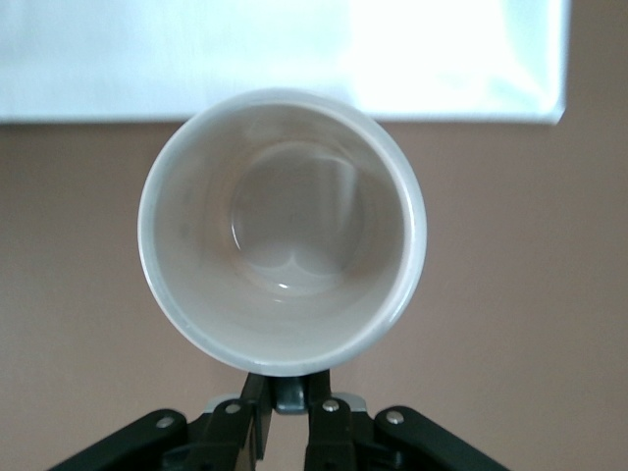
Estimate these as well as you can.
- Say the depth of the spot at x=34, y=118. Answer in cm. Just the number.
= 22.7
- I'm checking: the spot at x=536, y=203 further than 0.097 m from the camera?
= yes
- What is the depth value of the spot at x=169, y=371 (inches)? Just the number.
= 9.7
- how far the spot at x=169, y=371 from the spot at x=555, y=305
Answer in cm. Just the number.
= 25.8
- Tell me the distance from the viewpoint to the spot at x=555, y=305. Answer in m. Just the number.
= 0.249
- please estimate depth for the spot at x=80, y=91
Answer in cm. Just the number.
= 22.6
